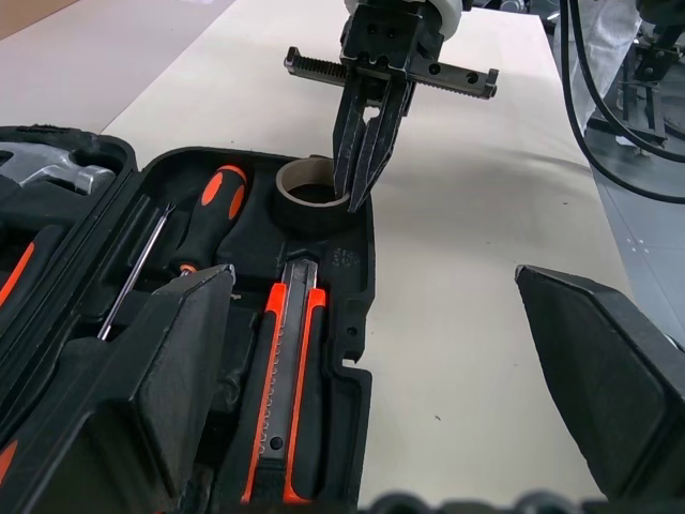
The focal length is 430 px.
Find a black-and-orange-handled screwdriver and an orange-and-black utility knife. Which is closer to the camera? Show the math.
Black-and-orange-handled screwdriver: at (209, 209), depth ~ 24.4 cm
Orange-and-black utility knife: at (290, 375), depth ~ 19.1 cm
Depths: 19.1 < 24.4
Closer: orange-and-black utility knife
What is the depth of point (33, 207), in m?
0.23
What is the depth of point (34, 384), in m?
0.17
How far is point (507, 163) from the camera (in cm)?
33.9
